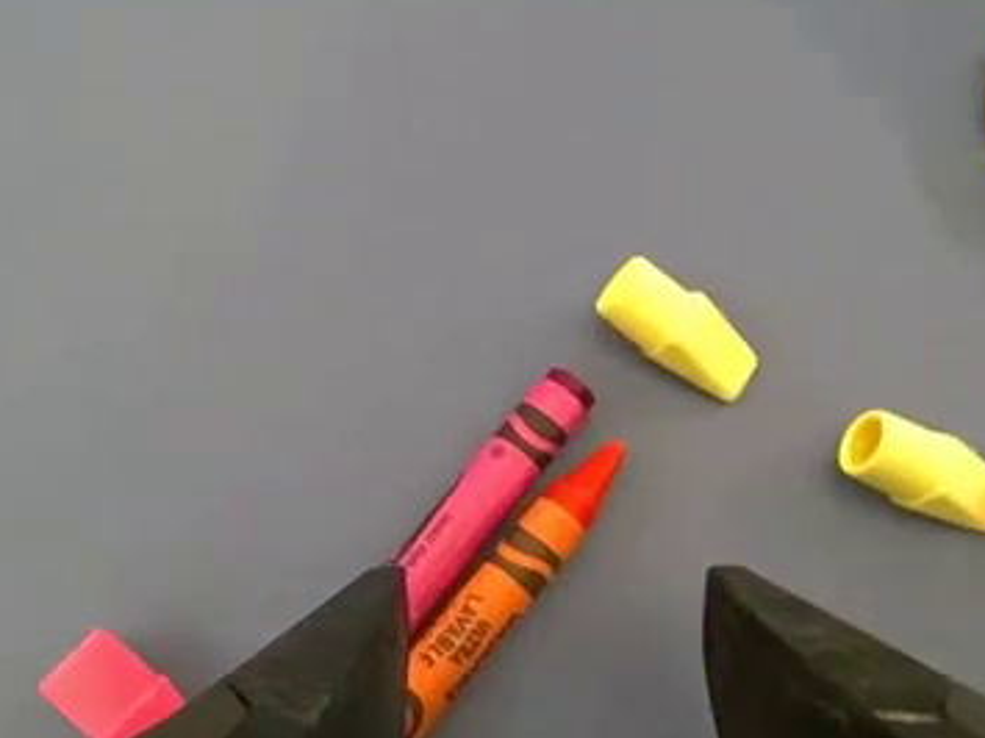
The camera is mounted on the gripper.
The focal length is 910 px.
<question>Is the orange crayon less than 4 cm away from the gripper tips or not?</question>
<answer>Yep.</answer>
